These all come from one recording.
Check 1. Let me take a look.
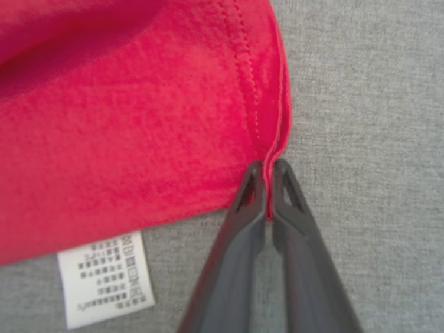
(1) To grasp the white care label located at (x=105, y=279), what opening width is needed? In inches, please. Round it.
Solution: 1
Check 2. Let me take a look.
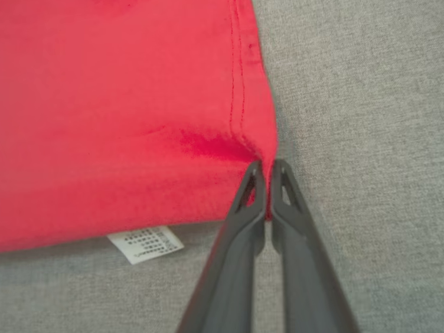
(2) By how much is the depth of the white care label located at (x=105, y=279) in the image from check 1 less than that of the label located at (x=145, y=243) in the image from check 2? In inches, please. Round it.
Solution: 3
